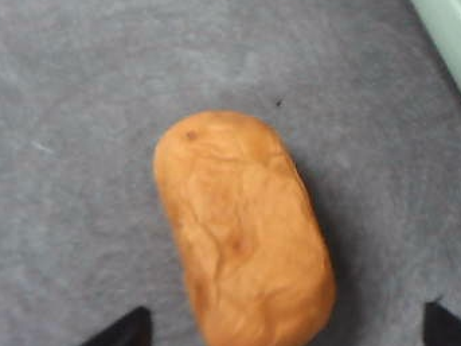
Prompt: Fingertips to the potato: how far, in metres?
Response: about 0.061 meters

